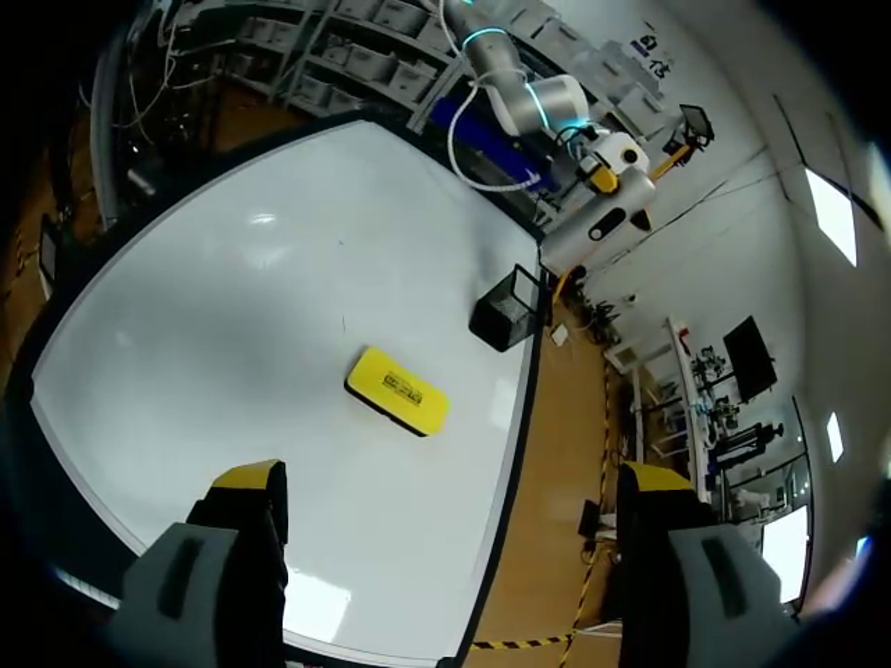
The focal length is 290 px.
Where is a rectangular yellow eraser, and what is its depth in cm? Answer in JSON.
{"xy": [379, 382], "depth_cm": 28.5}
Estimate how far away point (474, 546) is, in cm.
27.8
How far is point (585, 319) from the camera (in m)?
2.556
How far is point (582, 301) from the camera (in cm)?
264.9
